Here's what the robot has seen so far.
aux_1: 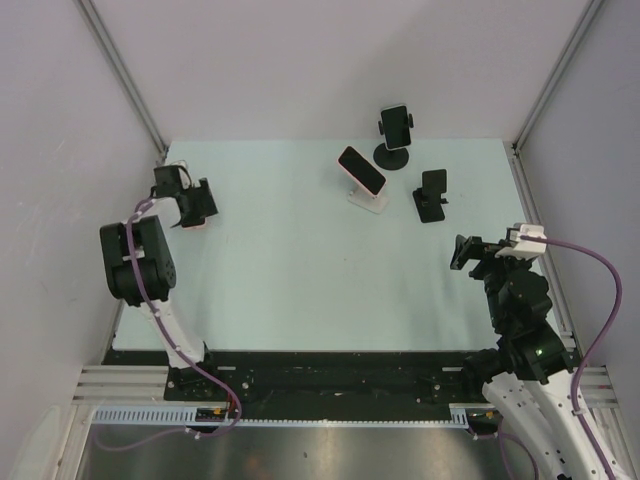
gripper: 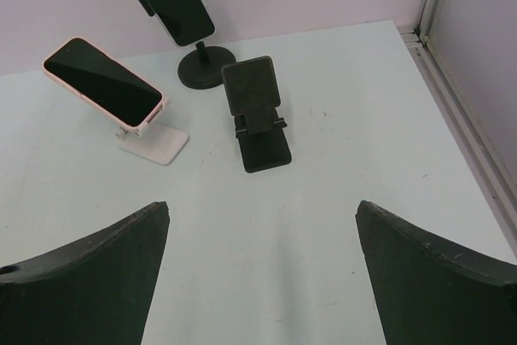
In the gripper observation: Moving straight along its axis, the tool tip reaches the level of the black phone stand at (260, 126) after 9.8 inches.
